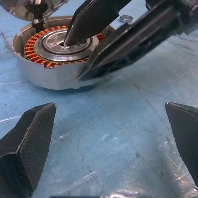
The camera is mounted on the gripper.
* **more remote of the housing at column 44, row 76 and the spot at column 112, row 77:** the spot at column 112, row 77
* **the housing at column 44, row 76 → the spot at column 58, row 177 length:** 0.073 metres
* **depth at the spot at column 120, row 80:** 0.156 metres
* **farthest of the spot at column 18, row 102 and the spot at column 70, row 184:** the spot at column 18, row 102
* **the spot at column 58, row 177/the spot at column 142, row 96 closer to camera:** the spot at column 58, row 177
